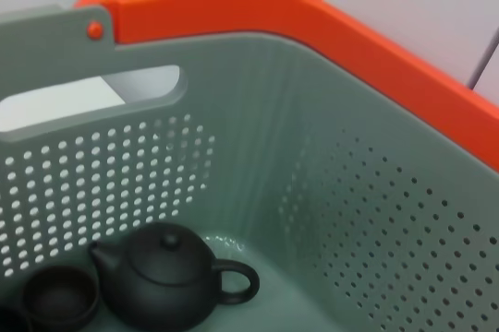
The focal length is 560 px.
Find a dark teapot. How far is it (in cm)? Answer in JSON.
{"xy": [161, 274], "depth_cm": 34.4}
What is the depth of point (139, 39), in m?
0.30
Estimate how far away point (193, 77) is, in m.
0.33
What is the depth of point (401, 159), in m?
0.31
